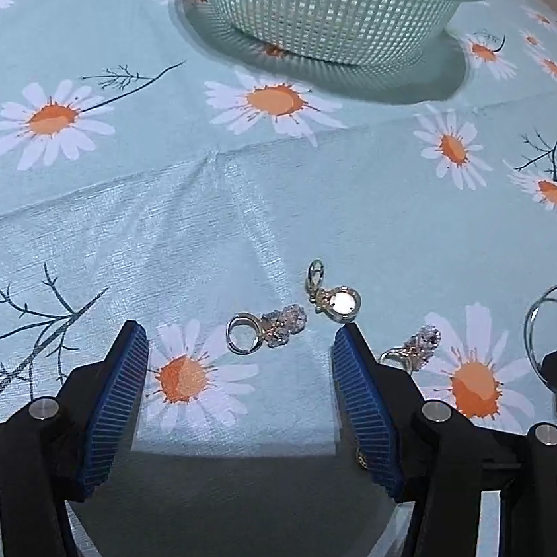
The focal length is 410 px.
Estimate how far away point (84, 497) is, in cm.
6.2
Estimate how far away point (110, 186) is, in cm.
15.0
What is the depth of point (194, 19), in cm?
23.1
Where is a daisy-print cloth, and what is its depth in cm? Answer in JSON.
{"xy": [57, 146], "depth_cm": 15.8}
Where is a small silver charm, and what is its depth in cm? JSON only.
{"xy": [339, 304], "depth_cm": 13.5}
